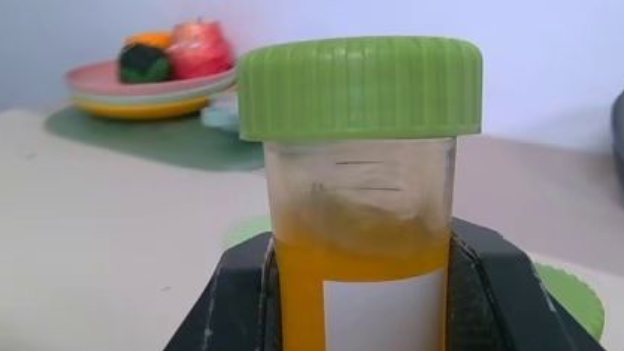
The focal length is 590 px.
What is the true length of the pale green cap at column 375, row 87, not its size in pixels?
It's about 3.1 cm long.
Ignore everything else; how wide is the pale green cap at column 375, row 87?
It measures about 1.2 cm.
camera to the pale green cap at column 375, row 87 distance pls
Looks like 6.9 cm.
